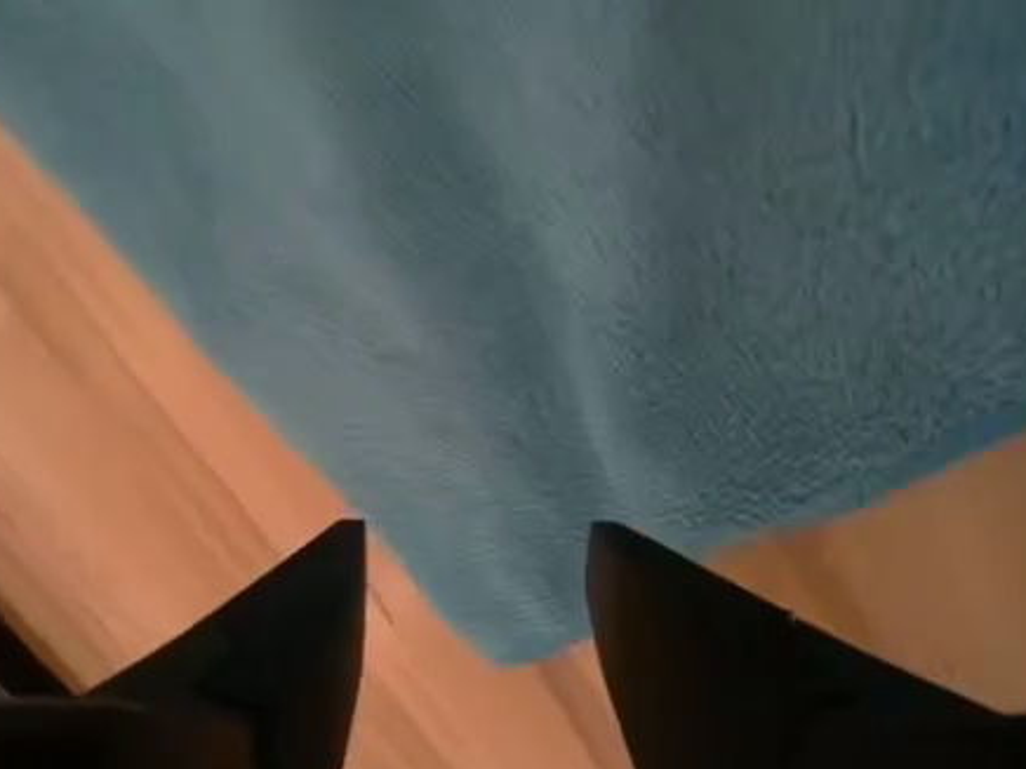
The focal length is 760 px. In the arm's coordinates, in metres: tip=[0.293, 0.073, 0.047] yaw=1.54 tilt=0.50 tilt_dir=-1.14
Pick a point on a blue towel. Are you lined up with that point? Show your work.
Blue towel: at (645, 262)
Going straight down, the gripper lands at: (606, 381)
Error right in the picture ≈ 0.004 m
Error up in the picture ≈ 0.026 m
Picture right, in the arm's axes = (cos(yaw), sin(yaw)) = (cos(1.54), sin(1.54)) = (0.031, 1.000)
Picture up, in the arm's axes = (-sin(yaw), cos(yaw)) = (-1.000, 0.031)
Move = error right × picture right + error up × picture up = 0.004 × (0.031, 1.000) + 0.026 × (-1.000, 0.031) = (-0.026, 0.005) m
Target = tip + move = (0.293, 0.073) + (-0.026, 0.005) = (0.267, 0.078) m
Length of the move = √((-0.026)² + 0.005²) = 0.026 m
Lined up (within 0.02 m)? 0.026 ≥ 0.02, so no
